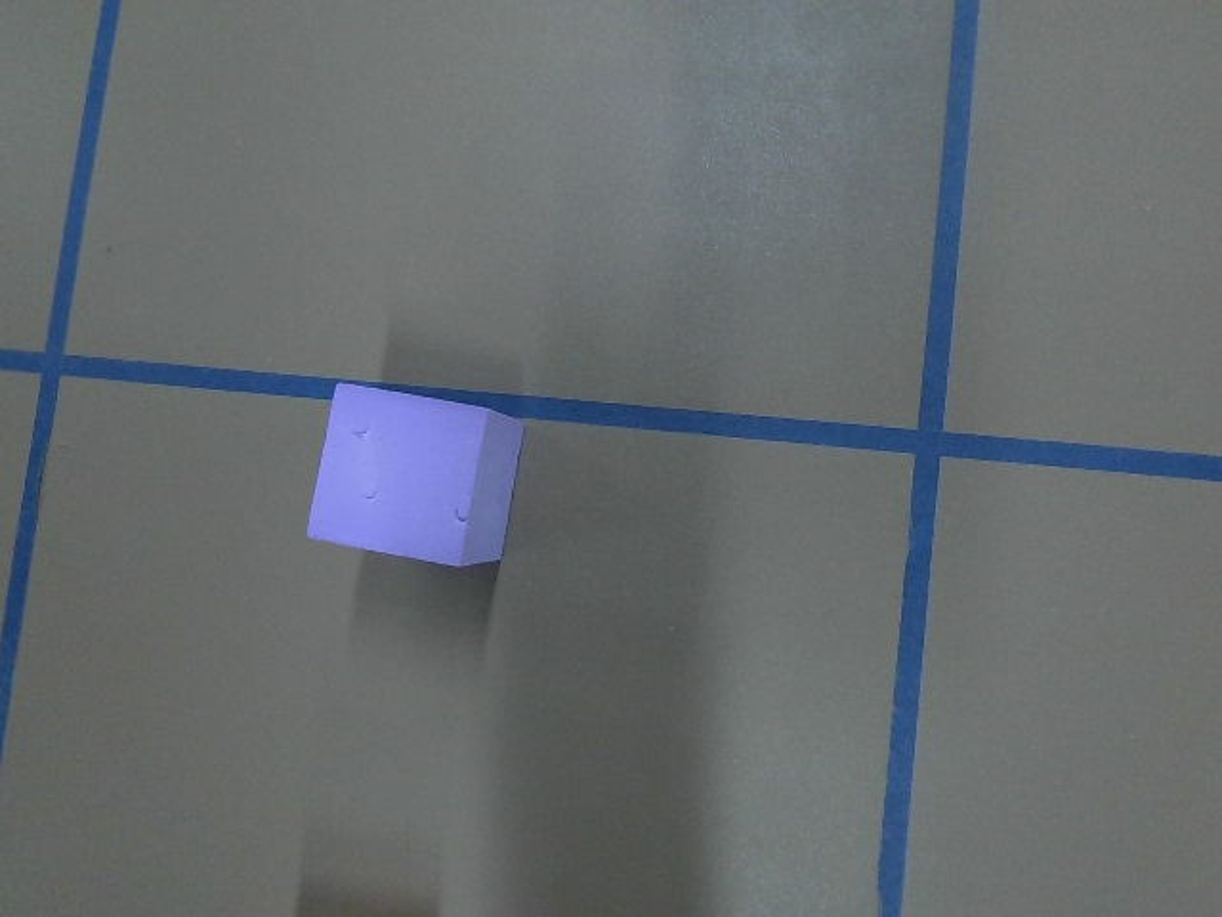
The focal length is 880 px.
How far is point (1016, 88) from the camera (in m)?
0.375
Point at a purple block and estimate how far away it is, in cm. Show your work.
Position in the image: (417, 469)
Opposite edges: (322, 460), (510, 494)
Size in the image = √((510 - 322)² + (494 - 460)²) = 191 px
True size ≈ 7.8 cm
Distance = focal length · true size / size in the image = 880 · 7.8 / 191 = 35.9 cm
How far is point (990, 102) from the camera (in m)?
0.375
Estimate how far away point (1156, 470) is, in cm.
35.6
